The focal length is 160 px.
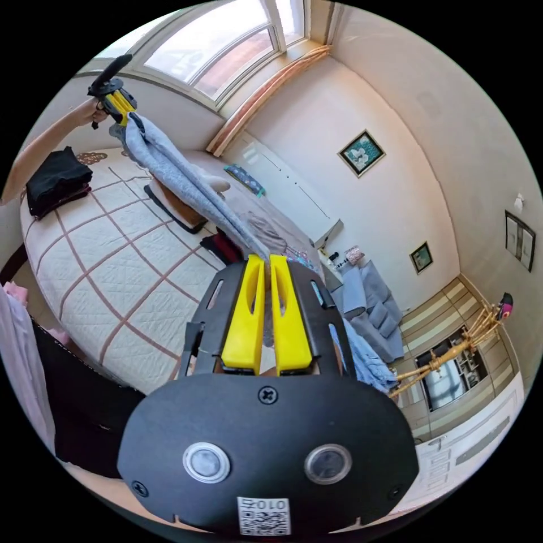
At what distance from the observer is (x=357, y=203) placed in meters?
1.914

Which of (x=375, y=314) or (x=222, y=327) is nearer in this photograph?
(x=222, y=327)

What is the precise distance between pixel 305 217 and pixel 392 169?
1519 mm

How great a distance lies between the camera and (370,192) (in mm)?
1784

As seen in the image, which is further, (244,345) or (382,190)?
(382,190)

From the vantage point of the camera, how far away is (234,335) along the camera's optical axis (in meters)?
0.069

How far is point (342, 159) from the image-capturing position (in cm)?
164.1

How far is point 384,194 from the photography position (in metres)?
1.747

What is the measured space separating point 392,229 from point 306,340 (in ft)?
9.074

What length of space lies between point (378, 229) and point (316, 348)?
2.646 meters

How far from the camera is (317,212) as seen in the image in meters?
2.082

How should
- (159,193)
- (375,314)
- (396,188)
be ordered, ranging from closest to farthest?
(159,193), (396,188), (375,314)

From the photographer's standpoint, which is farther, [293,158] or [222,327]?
[293,158]

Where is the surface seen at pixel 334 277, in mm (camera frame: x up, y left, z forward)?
(13, -849, 2081)

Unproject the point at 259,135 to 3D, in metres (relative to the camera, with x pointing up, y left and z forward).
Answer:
(1.910, 0.160, 1.625)

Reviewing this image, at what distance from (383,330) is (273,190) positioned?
10.073ft

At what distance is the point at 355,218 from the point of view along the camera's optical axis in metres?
2.029

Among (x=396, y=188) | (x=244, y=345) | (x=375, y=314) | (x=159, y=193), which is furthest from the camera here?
(x=375, y=314)

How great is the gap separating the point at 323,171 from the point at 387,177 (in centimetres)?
94.5

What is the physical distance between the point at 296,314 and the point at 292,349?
0.75 inches

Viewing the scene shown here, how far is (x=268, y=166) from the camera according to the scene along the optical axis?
1825 mm

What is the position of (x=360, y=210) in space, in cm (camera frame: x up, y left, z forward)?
(96.6, -127.1, 195.8)

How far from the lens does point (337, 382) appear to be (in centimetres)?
4.8
